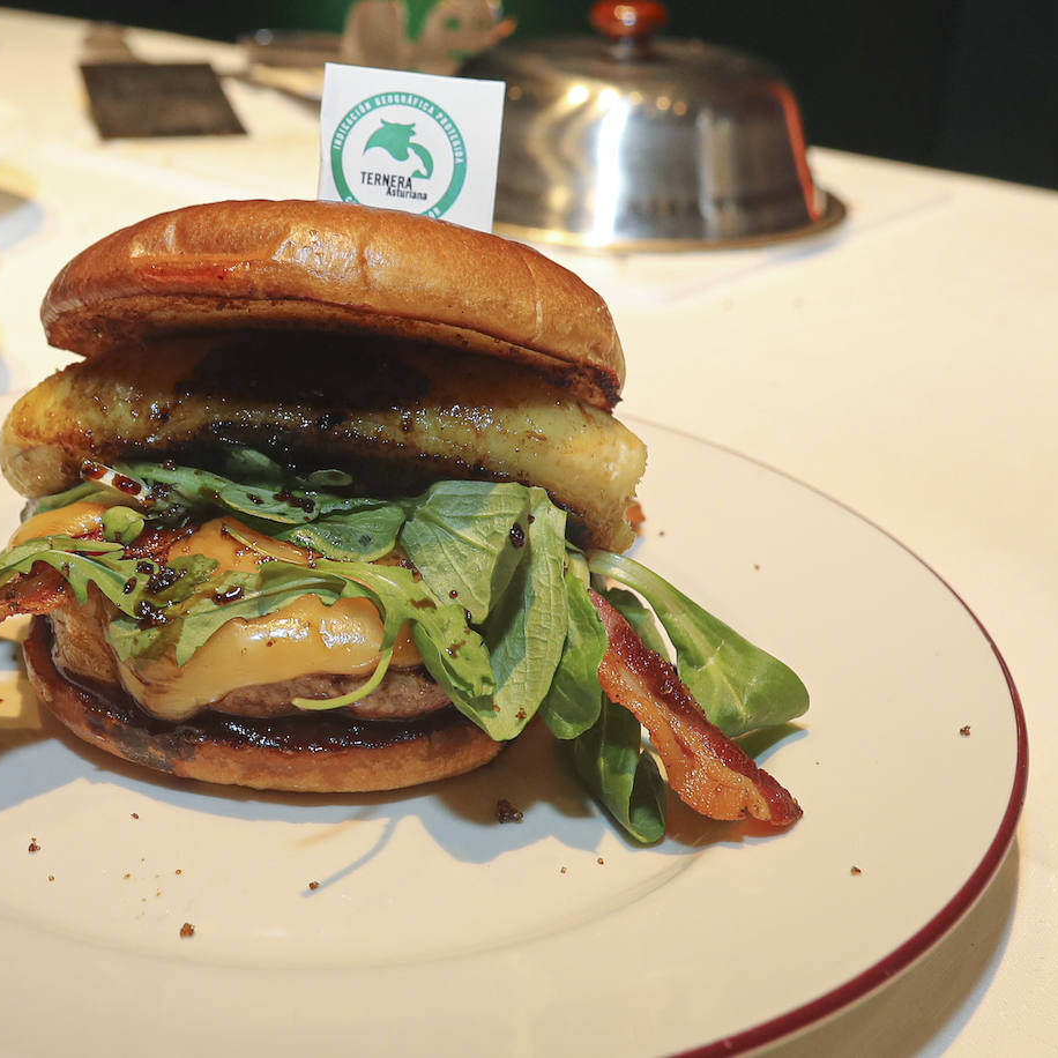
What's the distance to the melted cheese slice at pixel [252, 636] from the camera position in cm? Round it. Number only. 35
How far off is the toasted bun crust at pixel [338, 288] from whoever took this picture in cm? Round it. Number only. 33
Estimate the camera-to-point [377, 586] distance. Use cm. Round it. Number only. 35
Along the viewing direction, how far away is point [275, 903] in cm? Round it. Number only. 33
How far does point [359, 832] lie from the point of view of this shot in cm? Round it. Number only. 35
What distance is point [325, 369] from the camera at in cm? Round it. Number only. 38
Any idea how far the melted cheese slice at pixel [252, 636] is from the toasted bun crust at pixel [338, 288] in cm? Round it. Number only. 7
